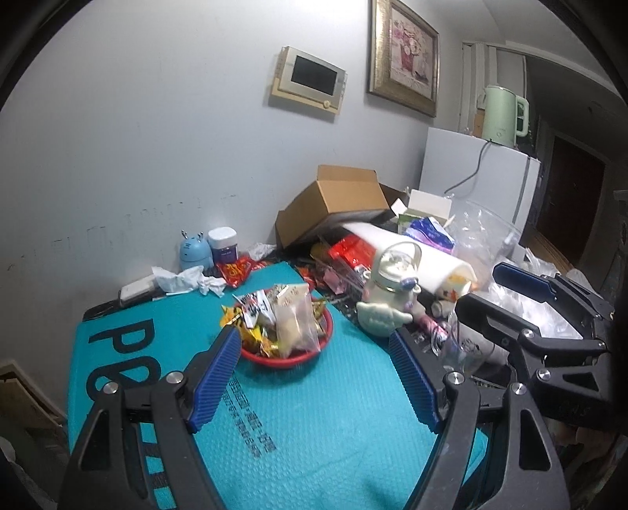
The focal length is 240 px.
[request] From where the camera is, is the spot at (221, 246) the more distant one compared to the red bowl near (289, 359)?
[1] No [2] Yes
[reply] [2] Yes
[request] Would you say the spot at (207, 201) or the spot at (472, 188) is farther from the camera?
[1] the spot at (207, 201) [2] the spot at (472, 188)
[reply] [2] the spot at (472, 188)
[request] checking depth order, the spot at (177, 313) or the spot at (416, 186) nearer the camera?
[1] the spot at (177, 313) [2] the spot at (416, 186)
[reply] [1] the spot at (177, 313)
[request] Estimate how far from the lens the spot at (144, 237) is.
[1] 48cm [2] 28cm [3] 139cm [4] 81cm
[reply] [1] 48cm
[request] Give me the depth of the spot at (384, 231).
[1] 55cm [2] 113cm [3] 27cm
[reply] [1] 55cm
